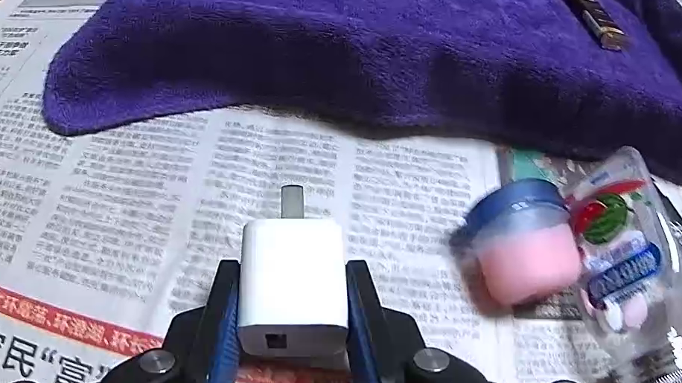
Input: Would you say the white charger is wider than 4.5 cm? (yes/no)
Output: No.
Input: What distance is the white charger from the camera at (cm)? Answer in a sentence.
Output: Relative to the camera, the white charger sits at a depth of 9.9 cm.
